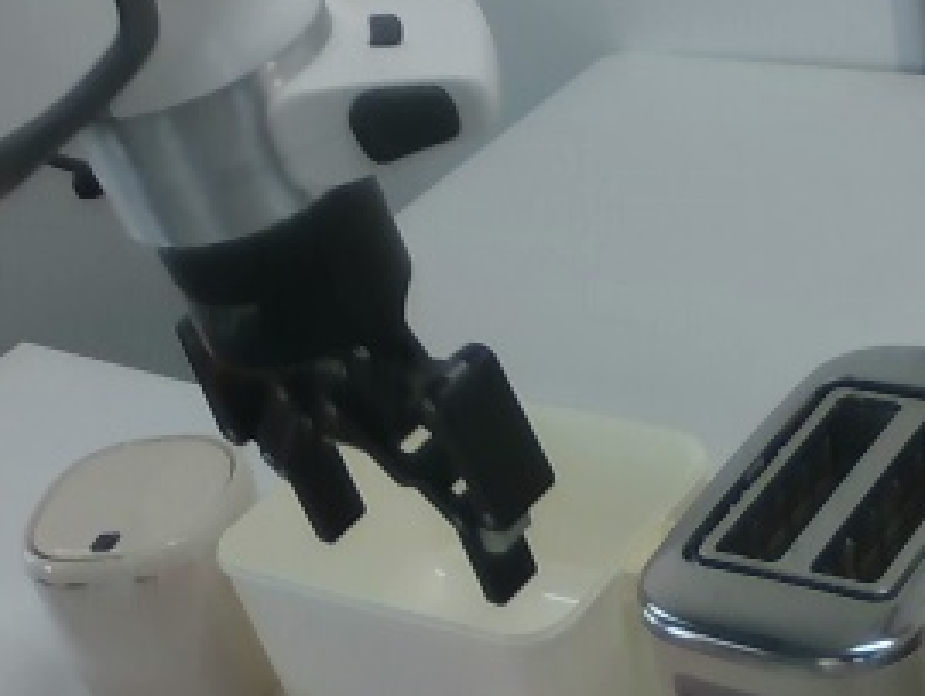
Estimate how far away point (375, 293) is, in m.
0.667
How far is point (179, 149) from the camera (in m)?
0.612
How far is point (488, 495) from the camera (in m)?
0.677
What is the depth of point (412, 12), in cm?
64.9
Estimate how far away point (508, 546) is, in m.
0.711
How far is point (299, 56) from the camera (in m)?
0.617
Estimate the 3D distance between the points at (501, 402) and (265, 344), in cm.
7.8
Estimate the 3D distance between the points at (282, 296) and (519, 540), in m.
0.125
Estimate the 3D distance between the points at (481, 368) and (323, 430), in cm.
8.5
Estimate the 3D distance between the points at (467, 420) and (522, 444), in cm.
2.6
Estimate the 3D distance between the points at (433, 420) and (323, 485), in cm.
12.4
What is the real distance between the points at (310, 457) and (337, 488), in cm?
1.9
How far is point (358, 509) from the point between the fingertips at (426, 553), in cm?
4.4
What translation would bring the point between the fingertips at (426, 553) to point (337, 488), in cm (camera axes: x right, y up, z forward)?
-3.5, 2.4, 2.0
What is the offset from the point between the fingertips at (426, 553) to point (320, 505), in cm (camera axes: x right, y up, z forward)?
-4.1, 1.7, 1.6
